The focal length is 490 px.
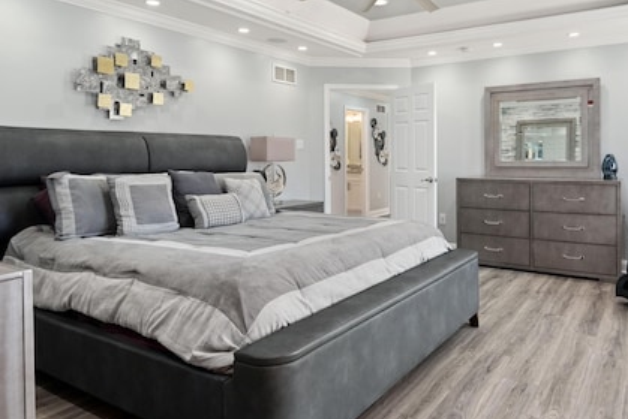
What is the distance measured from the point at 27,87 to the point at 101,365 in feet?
7.51

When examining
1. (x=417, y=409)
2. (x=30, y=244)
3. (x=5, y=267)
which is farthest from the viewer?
(x=30, y=244)

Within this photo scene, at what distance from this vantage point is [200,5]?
155 inches

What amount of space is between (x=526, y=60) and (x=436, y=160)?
1.54 metres

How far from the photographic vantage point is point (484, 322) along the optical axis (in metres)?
3.47

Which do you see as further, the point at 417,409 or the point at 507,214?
the point at 507,214

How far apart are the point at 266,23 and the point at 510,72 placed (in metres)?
2.80

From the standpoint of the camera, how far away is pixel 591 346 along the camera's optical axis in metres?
2.97

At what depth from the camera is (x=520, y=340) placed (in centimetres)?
311

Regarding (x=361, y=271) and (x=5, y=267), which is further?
(x=361, y=271)

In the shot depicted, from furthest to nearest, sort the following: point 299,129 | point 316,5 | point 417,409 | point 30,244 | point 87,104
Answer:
point 299,129, point 316,5, point 87,104, point 30,244, point 417,409

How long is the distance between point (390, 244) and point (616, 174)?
3135 millimetres

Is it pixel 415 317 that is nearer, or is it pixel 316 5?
pixel 415 317

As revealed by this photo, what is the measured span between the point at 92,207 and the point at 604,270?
429 centimetres

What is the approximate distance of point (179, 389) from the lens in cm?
200

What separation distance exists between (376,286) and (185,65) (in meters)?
3.09

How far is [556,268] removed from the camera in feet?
15.2

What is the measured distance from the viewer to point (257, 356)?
1.74m

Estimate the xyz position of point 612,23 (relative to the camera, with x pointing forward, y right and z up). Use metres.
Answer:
(4.04, 2.69, 1.68)

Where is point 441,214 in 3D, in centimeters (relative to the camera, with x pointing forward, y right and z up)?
(599, 160, -6)

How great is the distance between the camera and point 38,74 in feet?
12.1

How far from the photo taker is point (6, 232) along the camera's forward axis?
3361 millimetres

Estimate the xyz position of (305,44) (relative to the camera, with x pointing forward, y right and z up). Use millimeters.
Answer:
(5166, -87, 1775)
